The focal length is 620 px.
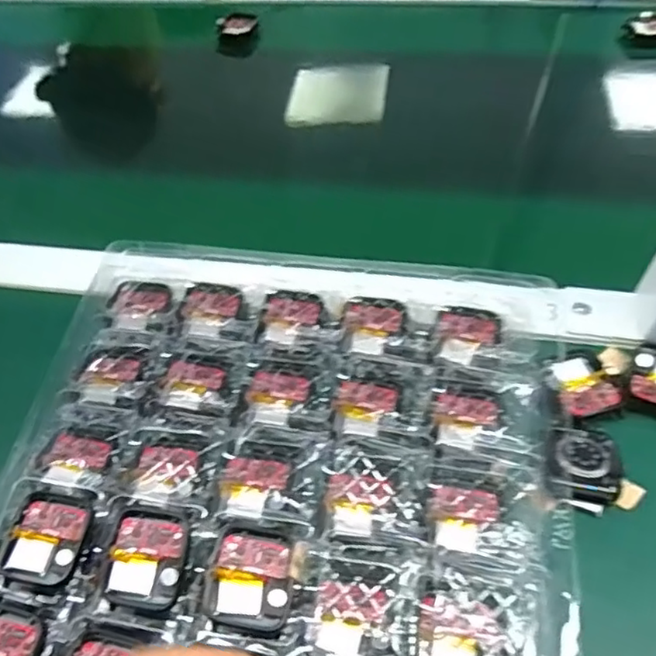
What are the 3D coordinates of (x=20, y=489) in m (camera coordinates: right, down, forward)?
(-0.148, 0.078, 0.277)

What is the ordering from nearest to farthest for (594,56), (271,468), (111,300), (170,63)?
(271,468), (111,300), (594,56), (170,63)

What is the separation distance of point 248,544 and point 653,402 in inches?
9.26

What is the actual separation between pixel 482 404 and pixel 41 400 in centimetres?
23.5

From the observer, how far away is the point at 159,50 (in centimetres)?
116.3

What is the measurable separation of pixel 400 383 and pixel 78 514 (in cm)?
17.9

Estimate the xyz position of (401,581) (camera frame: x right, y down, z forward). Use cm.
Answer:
(3.2, 11.1, 26.4)

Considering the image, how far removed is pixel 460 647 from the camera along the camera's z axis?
0.809 feet

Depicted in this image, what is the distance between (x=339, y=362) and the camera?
1.126 ft

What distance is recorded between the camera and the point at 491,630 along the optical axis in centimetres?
25.1

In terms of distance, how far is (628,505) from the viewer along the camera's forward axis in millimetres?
322

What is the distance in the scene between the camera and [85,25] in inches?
43.59

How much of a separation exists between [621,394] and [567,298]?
0.078 metres

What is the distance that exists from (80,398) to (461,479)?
0.205 m

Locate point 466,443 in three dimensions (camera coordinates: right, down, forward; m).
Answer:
(0.067, 0.058, 0.312)

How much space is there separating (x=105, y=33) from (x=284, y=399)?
1.035 meters

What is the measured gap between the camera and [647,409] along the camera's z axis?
0.358 metres

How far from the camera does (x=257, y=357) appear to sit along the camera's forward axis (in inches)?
13.67

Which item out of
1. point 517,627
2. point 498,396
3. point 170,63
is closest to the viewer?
point 517,627

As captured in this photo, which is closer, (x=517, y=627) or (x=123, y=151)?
(x=517, y=627)

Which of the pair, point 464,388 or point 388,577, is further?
point 464,388

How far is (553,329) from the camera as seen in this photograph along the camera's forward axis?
0.400 meters

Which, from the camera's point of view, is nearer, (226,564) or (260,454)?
(226,564)
